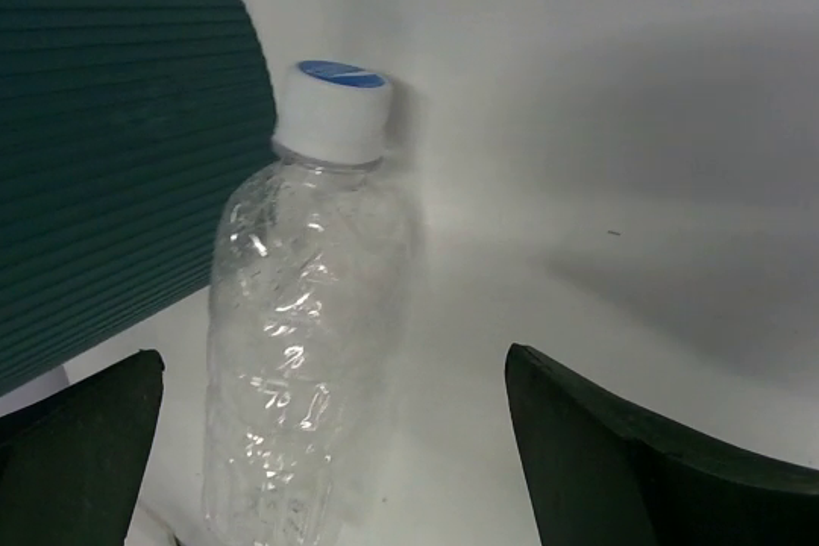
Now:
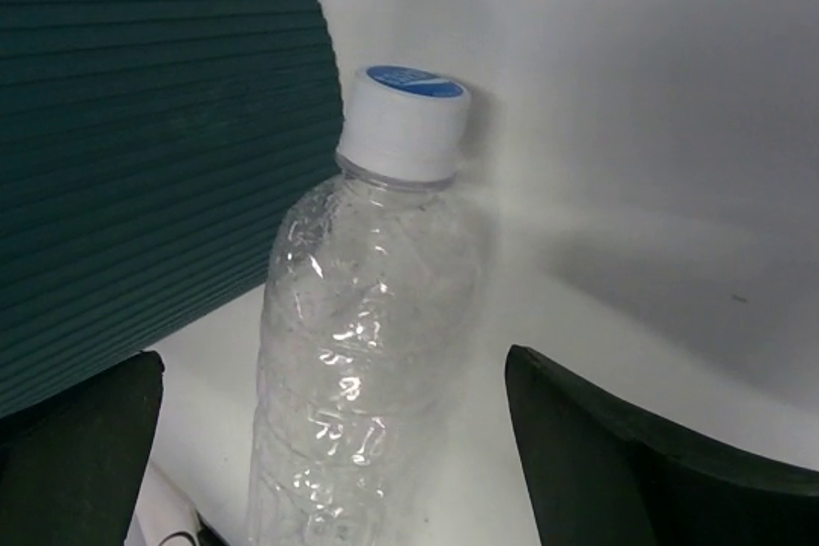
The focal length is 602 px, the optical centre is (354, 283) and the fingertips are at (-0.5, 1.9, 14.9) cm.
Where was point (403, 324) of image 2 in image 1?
[340, 295]
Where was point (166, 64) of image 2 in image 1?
[105, 64]
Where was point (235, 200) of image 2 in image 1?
[177, 191]
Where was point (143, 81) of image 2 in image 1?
[84, 78]
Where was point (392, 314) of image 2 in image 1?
[329, 286]
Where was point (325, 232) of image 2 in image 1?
[265, 213]
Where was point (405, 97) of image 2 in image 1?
[334, 88]
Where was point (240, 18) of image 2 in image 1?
[172, 25]
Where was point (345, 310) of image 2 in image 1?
[286, 284]
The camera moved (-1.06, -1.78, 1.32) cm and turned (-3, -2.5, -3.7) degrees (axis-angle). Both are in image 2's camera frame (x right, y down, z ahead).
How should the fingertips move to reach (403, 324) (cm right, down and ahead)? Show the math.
Match in image 1: (340, 295)
Lens distortion: small
Corrected for the turn = (340, 295) rotated by (3, 2.5, 3.7) degrees = (367, 263)
Disparity in y = 263 - 324 = -61 px
Pixels from centre = 263 - 283 = -20 px
Depth = (focal length · move down - pixels from centre · move ahead) / disparity = (602 · (-1.78) - (-20) · 1.32) / (-61) = (-1071.56 - (-26.4)) / (-61) = -1045.16 / (-61) = 17.1 cm
Right of the camera = (x - centre x) · depth / focal length = (403 - 354) · 17.1 / 602 = 1.4 cm
Down from the camera = (y - centre y) · depth / focal length = (324 - 283) · 17.1 / 602 = 1.2 cm
From the fingertips = (right, down, depth) - fingertips = (1.4, 1.2, 17.1) - (-0.5, 1.9, 14.9) = (1.9, -0.7, 2.2) cm
Between the fingers? no
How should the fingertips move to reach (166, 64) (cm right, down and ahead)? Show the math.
Match in image 1: (105, 64)
Lens distortion: small
Corrected for the turn = (105, 64) rotated by (3, 2.5, 3.7) degrees = (146, 17)
Disparity in y = 17 - 64 = -47 px
Pixels from centre = 17 - 283 = -266 px
Depth = (focal length · move down - pixels from centre · move ahead) / disparity = (602 · (-1.78) - (-266) · 1.32) / (-47) = (-1071.56 - (-351.12)) / (-47) = -720.44 / (-47) = 15.3 cm
Right of the camera = (x - centre x) · depth / focal length = (166 - 354) · 15.3 / 602 = -4.8 cm
Down from the camera = (y - centre y) · depth / focal length = (64 - 283) · 15.3 / 602 = -5.6 cm
From the fingertips = (right, down, depth) - fingertips = (-4.8, -5.6, 15.3) - (-0.5, 1.9, 14.9) = (-4.3, -7.5, 0.4) cm
Between the fingers? no
